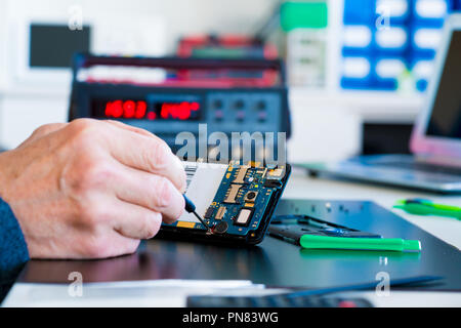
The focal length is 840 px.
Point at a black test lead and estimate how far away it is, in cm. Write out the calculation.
Pixel: (193, 210)
Endpoints: (182, 195), (209, 231)
Span in the image = √((209 - 182)² + (231 - 195)²) = 45 px
Real span ≈ 2.7 cm
Depth = focal length · real span / span in the image = 840 · 2.7 / 45 = 50.4 cm
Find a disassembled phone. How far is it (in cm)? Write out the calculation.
Pixel: (229, 202)
Endpoints: (159, 232), (287, 179)
Span in the image = √((287 - 159)² + (232 - 179)²) = 139 px
Real span ≈ 8.6 cm
Depth = focal length · real span / span in the image = 840 · 8.6 / 139 = 52.0 cm
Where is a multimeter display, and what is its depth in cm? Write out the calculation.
Pixel: (147, 109)
Endpoints: (92, 109), (200, 110)
Span in the image = √((200 - 92)² + (110 - 109)²) = 108 px
Real span ≈ 11.6 cm
Depth = focal length · real span / span in the image = 840 · 11.6 / 108 = 90.2 cm
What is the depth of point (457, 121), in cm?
104.1
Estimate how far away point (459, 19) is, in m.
1.079
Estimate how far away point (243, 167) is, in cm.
54.7
